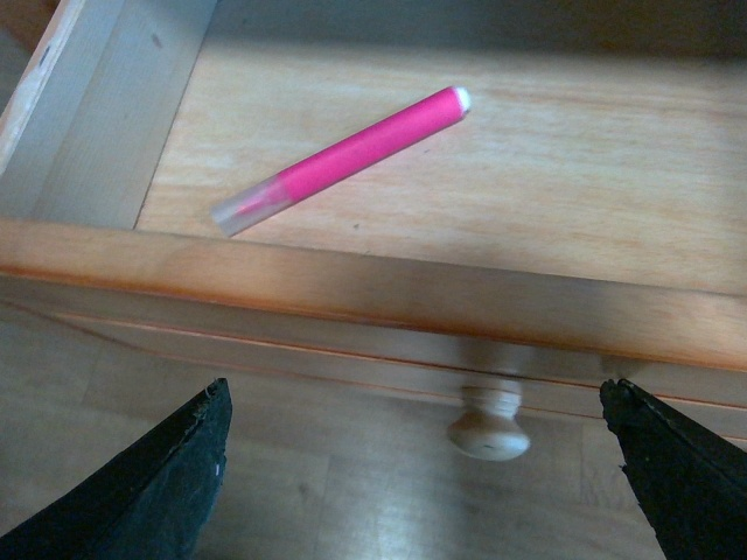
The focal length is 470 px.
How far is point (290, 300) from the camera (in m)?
0.086
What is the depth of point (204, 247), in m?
0.092
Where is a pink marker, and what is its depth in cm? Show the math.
Position in the image: (441, 110)
Edge pixels: (217, 223), (468, 96)
Size in the image = √((468 − 217)² + (223 − 96)²) = 281 px
Physical size ≈ 13.2 cm
Depth = focal length × physical size / size in the image = 470 × 13.2 / 281 = 22.1 cm
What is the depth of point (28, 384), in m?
0.535
